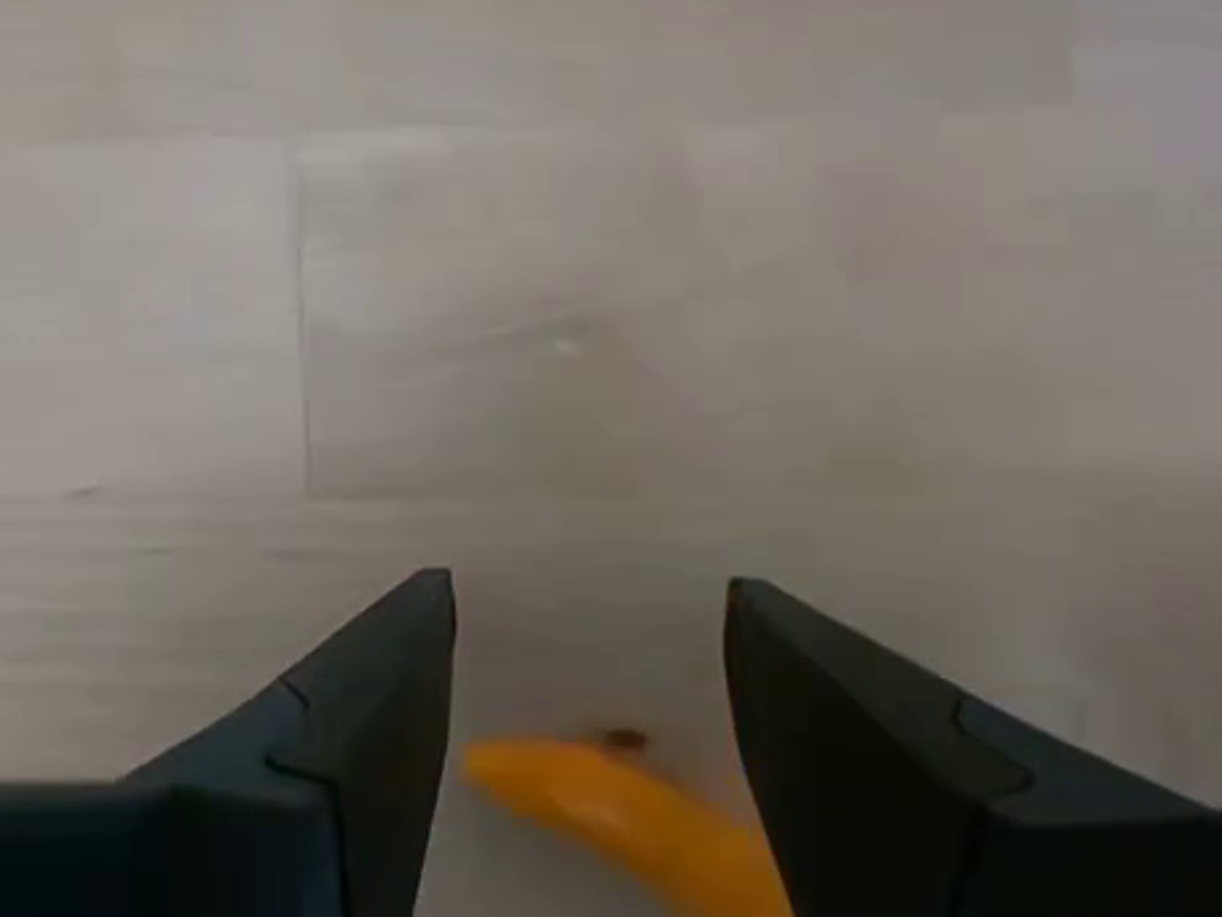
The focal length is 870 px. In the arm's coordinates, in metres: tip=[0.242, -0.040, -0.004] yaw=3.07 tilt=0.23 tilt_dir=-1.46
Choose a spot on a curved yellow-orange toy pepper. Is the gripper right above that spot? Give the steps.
Curved yellow-orange toy pepper: pixel (569, 786)
Where the gripper would land: (599, 591)
Gap right in the picture ≈ -0.004 m
Gap up in the picture ≈ -0.023 m
Picture right, in the arm's axes = (cos(yaw), sin(yaw)) = (cos(3.07), sin(3.07)) = (-0.997, 0.072)
Picture up, in the arm's axes = (-sin(yaw), cos(yaw)) = (-0.072, -0.997)
Move = gap right × picture right + gap up × picture up = -0.004 × (-0.997, 0.072) + (-0.023) × (-0.072, -0.997) = (0.006, 0.023) m
New position = tip + move = (0.242, -0.040) + (0.006, 0.023) = (0.248, -0.017) m
Length of the move = √(0.006² + 0.023²) = 0.024 m
Lined up (within 0.02 m)? 0.024 ≥ 0.02, so no
